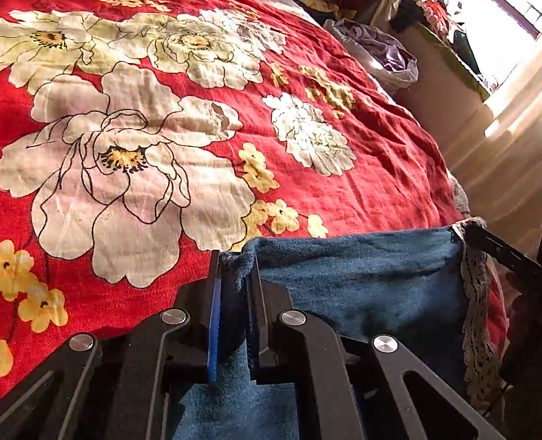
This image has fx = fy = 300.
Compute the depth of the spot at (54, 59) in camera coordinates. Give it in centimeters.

The camera is 15.2 cm from the spot at (54, 59).

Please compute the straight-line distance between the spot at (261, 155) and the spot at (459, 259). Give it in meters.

Just about 0.210 m.

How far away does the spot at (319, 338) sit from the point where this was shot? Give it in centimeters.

Its depth is about 7.8 cm.

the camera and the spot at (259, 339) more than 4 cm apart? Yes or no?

Yes.

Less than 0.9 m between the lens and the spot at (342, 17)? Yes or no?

No.

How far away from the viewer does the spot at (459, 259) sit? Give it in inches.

9.5 in or so.

